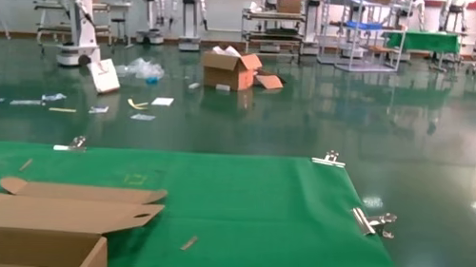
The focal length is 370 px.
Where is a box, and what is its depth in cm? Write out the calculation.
Pixel: (224, 69)
Opposite edges: (204, 69), (253, 73)
Size in the image = sqrt((253 - 204)**2 + (73 - 69)**2) = 49 px
True size ~ 60.6 cm
Distance = focal length * true size / size in the image = 370 * 60.6 / 49 = 457.6 cm
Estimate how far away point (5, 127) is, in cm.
302.2
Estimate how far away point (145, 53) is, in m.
6.592
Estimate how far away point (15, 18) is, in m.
6.828
